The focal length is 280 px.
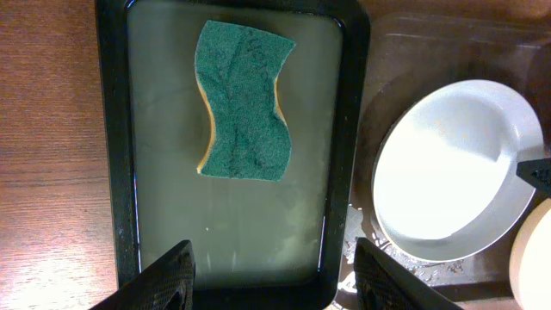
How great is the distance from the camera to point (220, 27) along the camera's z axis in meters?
0.197

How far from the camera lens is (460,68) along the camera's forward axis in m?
0.270

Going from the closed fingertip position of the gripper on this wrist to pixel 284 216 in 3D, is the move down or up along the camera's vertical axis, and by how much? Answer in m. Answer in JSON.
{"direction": "down", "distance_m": 0.025}

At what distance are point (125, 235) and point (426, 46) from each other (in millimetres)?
313

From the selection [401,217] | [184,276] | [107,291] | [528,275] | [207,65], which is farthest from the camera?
[528,275]

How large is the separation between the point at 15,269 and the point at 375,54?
0.369m

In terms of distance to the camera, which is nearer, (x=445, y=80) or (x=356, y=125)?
(x=356, y=125)

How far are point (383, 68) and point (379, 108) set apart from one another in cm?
3.7

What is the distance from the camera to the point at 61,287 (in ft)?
0.823

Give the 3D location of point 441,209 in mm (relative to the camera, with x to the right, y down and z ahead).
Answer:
(180, 59, 303)

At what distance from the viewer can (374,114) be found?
266 mm

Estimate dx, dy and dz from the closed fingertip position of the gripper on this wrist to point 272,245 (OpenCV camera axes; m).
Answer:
(-0.003, 0.055, 0.180)

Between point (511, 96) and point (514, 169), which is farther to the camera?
point (514, 169)

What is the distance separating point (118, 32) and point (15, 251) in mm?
206

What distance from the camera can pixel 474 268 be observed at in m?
0.331

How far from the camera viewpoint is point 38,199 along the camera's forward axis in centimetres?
23.1

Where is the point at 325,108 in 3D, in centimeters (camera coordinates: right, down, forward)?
(4.5, -4.3, 25.4)

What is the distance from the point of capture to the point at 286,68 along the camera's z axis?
9.43 inches

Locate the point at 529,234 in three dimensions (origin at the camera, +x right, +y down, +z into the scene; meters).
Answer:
(0.283, 0.088, 0.308)

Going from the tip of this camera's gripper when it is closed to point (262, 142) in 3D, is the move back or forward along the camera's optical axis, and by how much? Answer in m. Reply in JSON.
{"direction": "forward", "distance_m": 0.127}

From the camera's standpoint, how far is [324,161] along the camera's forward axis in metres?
0.264

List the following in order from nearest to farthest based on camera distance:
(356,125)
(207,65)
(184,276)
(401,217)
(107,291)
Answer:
1. (184,276)
2. (207,65)
3. (356,125)
4. (107,291)
5. (401,217)

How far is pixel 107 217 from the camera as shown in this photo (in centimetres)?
24.5

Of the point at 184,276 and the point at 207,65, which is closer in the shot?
the point at 184,276

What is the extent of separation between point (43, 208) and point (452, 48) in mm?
395

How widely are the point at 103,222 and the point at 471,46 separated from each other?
379 mm

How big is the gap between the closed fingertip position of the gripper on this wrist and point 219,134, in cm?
13.6
